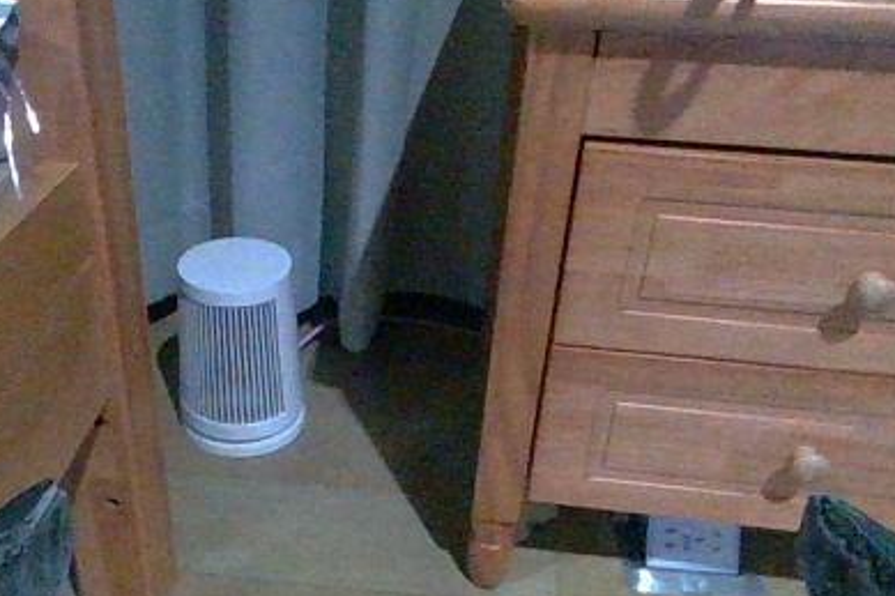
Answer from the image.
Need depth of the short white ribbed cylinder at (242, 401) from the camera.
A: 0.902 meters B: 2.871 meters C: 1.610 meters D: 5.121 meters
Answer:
A
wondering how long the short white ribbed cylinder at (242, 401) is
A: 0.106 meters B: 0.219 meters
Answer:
B
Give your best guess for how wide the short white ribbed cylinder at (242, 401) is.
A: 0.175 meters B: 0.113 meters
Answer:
B
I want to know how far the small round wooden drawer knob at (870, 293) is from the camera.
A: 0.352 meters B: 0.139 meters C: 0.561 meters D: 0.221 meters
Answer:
C
